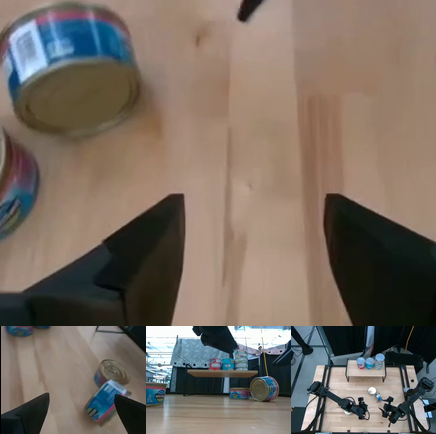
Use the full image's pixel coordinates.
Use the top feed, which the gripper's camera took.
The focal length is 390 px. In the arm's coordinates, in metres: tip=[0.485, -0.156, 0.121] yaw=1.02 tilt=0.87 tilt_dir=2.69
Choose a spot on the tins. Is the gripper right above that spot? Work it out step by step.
Tins: at (69, 65)
Going straight down, the gripper lands at: (260, 289)
Error right in the image ≈ -0.096 m
Error up in the image ≈ 0.107 m
Image right, in the arm's axes = (cos(yaw), sin(yaw)) = (cos(1.02), sin(1.02)) = (0.523, 0.852)
Image up, in the arm's axes = (-sin(yaw), cos(yaw)) = (-0.852, 0.523)
Move = error right × image right + error up × image up = -0.096 × (0.523, 0.852) + 0.107 × (-0.852, 0.523) = (-0.141, -0.026) m
Target = tip + move = (0.485, -0.156) + (-0.141, -0.026) = (0.344, -0.182) m
Distance to move = √((-0.141)² + (-0.026)²) = 0.143 m
Lined up (within 0.02 m)? 0.143 ≥ 0.02, so no
